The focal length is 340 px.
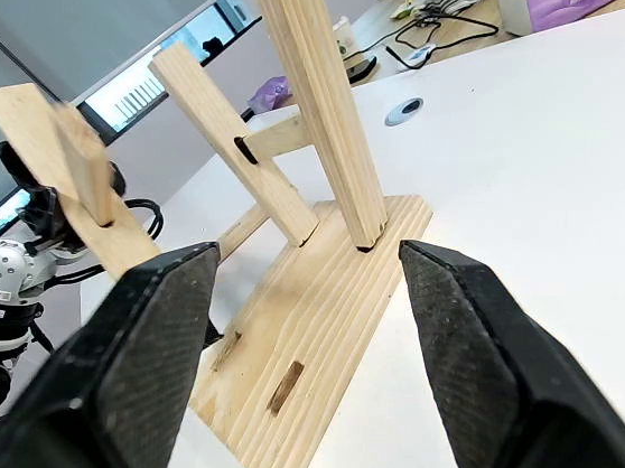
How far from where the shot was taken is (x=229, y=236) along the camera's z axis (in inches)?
20.62

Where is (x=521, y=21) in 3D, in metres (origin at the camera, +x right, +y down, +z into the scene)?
(0.266, -0.271, 0.445)

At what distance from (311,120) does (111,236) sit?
172mm

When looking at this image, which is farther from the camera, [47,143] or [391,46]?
[391,46]

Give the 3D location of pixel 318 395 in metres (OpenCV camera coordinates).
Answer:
(0.004, 0.106, 0.221)

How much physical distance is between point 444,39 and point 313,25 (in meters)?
0.534

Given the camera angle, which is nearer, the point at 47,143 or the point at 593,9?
the point at 47,143

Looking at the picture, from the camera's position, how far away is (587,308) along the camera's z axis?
7.37 inches

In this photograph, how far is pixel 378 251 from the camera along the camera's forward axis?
0.284 metres

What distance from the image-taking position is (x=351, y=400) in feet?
0.729

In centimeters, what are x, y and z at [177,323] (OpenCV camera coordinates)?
(-2.9, 1.9, 7.3)

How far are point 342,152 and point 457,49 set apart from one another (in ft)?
1.509

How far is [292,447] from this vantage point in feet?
0.692

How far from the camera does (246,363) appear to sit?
272 millimetres

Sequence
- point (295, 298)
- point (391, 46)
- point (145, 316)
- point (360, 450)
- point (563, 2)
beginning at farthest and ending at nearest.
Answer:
point (391, 46) → point (563, 2) → point (295, 298) → point (360, 450) → point (145, 316)

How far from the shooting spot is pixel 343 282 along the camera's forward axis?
27.7cm

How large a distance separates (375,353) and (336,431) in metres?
0.056

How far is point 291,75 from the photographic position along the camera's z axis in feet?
0.698

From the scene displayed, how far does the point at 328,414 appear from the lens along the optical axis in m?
0.216

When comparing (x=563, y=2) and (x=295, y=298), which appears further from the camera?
(x=563, y=2)

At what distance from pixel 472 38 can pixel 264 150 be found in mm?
462

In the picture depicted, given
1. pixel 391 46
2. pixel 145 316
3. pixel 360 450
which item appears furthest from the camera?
pixel 391 46

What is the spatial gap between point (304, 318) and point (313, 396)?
0.207 feet
